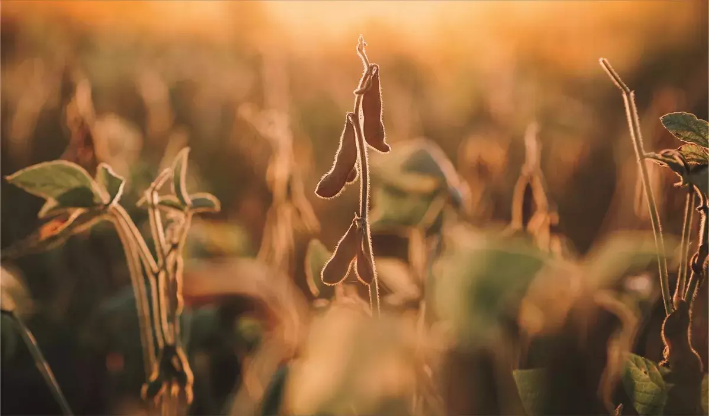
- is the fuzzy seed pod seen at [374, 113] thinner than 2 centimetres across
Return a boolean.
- true
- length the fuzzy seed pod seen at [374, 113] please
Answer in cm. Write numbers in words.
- four centimetres
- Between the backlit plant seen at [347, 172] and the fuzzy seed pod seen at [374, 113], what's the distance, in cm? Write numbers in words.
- three centimetres
